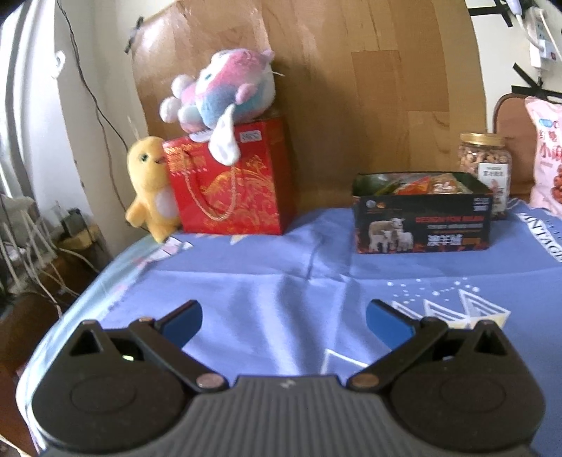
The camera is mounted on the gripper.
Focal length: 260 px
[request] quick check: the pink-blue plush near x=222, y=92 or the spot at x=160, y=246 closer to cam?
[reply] pink-blue plush near x=222, y=92
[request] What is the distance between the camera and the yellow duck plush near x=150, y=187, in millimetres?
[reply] 456
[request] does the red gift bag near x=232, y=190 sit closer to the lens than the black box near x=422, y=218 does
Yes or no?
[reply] No.
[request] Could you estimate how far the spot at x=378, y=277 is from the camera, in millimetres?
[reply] 297
